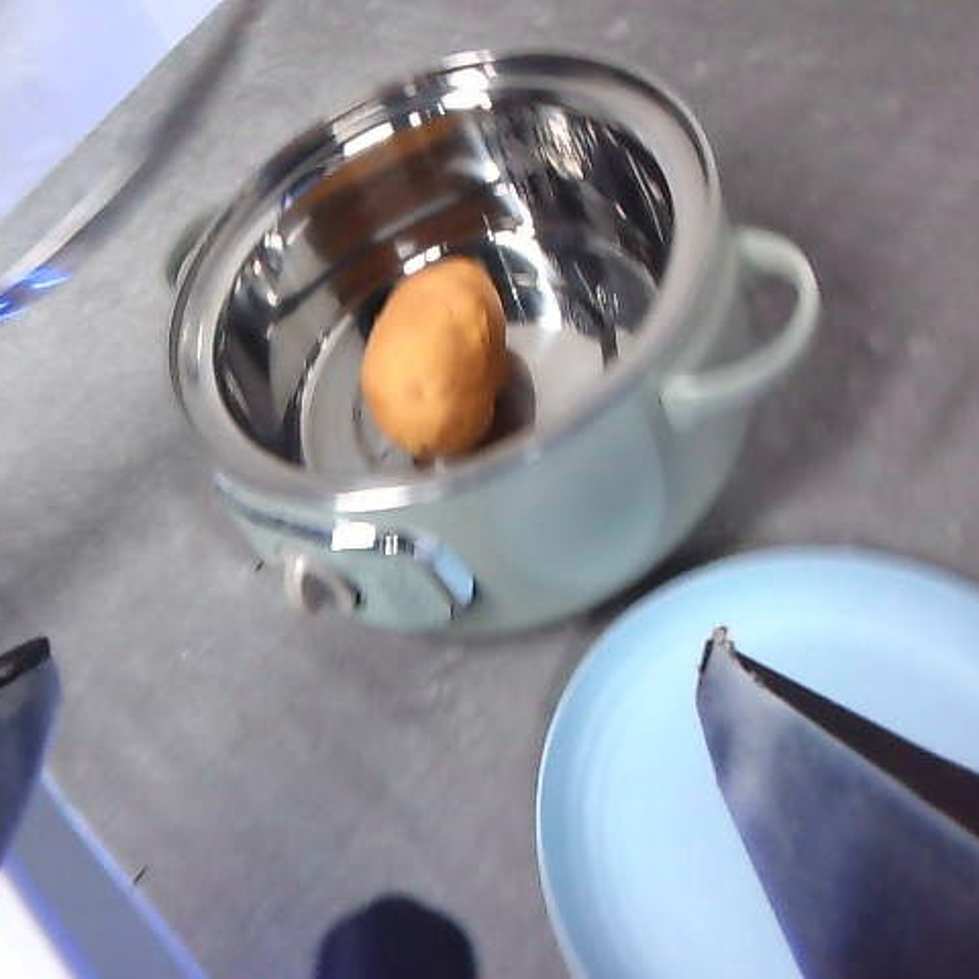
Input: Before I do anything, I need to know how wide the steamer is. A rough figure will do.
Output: To fit around the steamer, the fingers should spread 23cm.
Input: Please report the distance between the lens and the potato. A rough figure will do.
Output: Seen from the camera, the potato lies at a depth of 39cm.
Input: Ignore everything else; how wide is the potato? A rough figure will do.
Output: The width of the potato is 7cm.
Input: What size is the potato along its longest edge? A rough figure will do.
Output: The longest visible dimension of the potato is 9cm.
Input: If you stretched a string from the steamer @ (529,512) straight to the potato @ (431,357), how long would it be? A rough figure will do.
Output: In the real scene, the steamer and the potato are separated by 10cm, point to point.
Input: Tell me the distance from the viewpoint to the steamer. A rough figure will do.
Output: The steamer is at a depth of 33cm.
